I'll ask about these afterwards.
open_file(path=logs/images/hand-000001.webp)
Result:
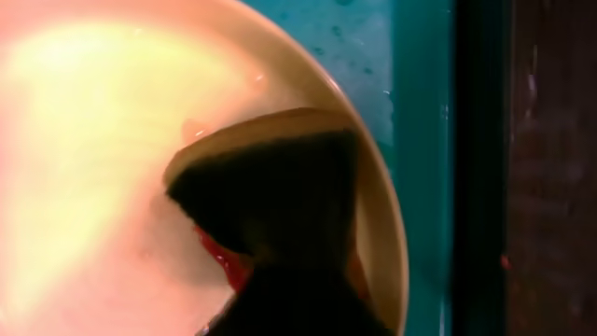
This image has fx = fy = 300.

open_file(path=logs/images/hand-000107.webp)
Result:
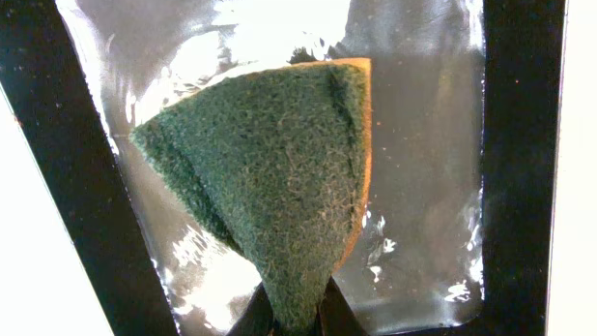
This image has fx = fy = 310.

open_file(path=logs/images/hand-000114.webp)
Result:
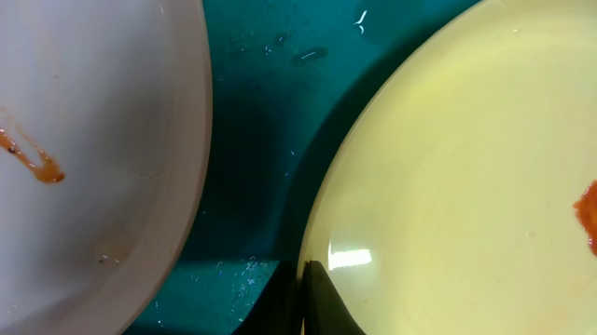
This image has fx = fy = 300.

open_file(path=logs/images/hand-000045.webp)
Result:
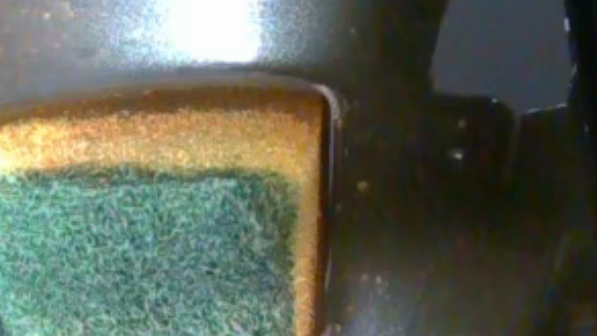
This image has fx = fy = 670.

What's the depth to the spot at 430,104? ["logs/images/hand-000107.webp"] In camera coordinates, the spot at 430,104 has a depth of 14.4 cm.
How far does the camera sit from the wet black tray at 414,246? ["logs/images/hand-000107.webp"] Looking through the camera, the wet black tray at 414,246 is about 16.6 cm away.
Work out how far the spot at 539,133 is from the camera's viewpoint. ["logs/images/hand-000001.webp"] Looking through the camera, the spot at 539,133 is about 10.1 cm away.
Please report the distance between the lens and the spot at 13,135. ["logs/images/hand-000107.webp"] The scene depth at the spot at 13,135 is 15.1 cm.
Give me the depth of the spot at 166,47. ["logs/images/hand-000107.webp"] In camera coordinates, the spot at 166,47 has a depth of 13.8 cm.
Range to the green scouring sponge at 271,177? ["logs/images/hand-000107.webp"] Seen from the camera, the green scouring sponge at 271,177 lies at a depth of 7.6 cm.
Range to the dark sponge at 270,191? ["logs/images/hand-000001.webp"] The camera sees the dark sponge at 270,191 at a depth of 9.7 cm.
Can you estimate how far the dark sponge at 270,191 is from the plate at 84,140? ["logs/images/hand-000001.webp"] The straight-line distance between the plate at 84,140 and the dark sponge at 270,191 is 6.8 cm.
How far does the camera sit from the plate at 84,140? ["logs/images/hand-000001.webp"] Relative to the camera, the plate at 84,140 sits at a depth of 10.4 cm.
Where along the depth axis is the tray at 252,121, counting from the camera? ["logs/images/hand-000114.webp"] Relative to the camera, the tray at 252,121 sits at a depth of 9.3 cm.
